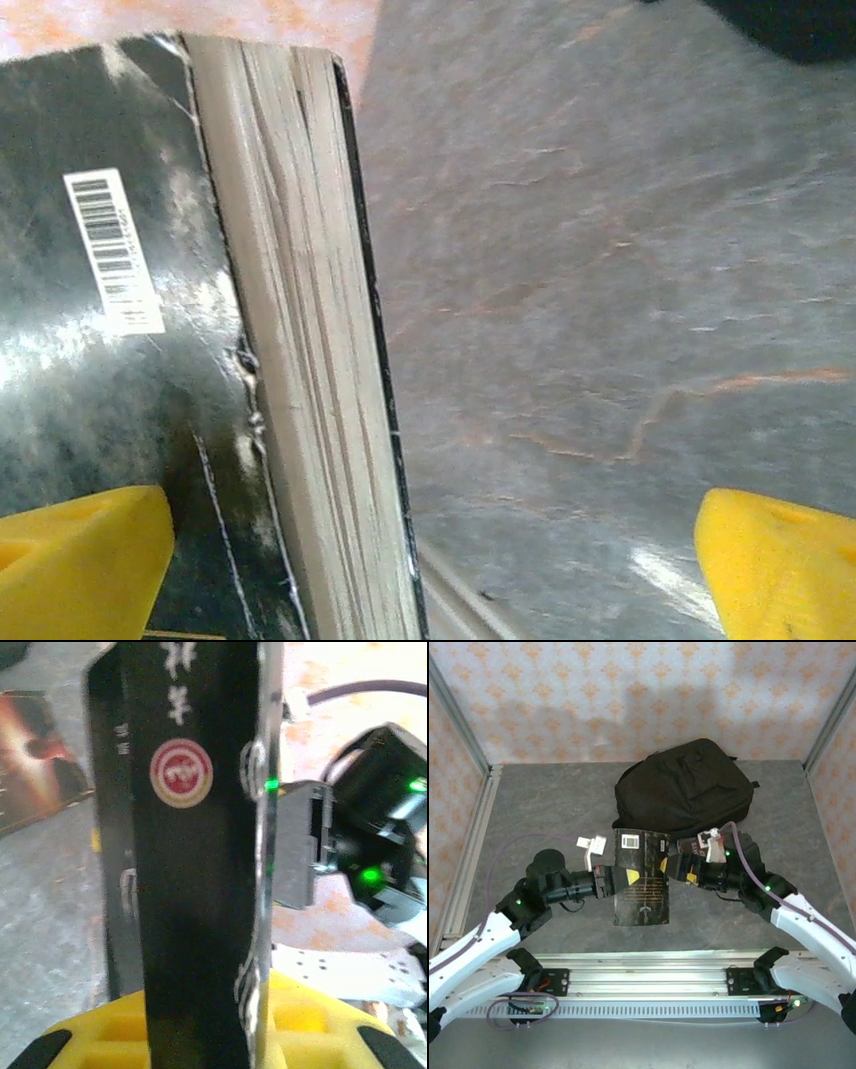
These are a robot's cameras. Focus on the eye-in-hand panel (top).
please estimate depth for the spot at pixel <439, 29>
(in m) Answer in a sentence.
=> In camera coordinates, the spot at pixel <439, 29> has a depth of 0.533 metres.
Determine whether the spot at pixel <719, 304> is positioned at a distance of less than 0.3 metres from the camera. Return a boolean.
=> True
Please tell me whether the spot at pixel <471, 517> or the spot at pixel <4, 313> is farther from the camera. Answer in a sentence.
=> Of the spot at pixel <471, 517> and the spot at pixel <4, 313>, the one sitting further away is the spot at pixel <471, 517>.
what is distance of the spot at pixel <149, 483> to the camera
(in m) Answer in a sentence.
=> Along the camera's viewing axis, the spot at pixel <149, 483> is 0.101 metres out.
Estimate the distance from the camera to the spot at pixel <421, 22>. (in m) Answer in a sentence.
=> The photo places the spot at pixel <421, 22> at a depth of 0.566 metres.
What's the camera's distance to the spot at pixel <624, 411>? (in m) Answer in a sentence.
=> The camera is separated from the spot at pixel <624, 411> by 0.287 metres.
